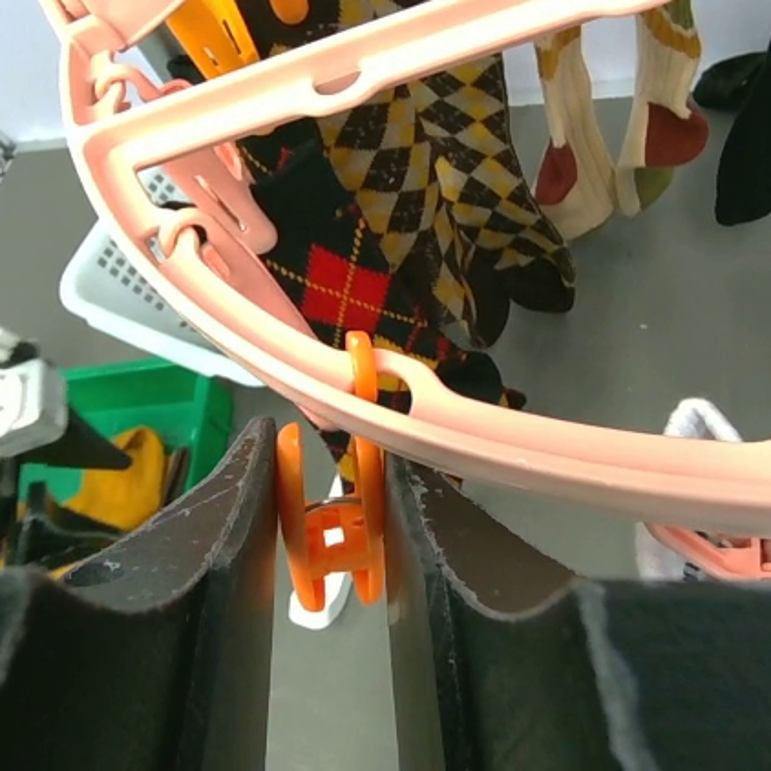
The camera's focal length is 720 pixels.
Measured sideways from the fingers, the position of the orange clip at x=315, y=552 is 4 millimetres to the left.
